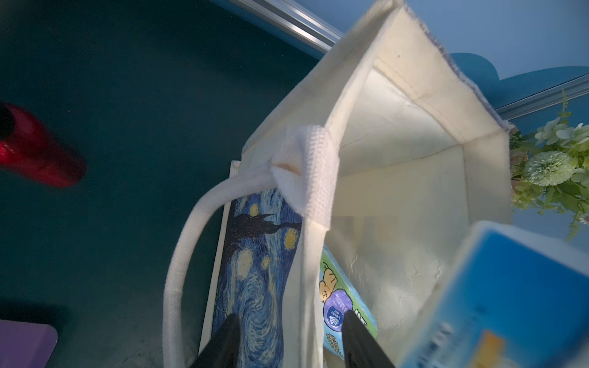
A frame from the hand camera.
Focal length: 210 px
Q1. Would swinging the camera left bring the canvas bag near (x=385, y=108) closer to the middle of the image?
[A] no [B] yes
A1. A

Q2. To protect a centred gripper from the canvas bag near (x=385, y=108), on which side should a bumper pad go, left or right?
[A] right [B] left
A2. A

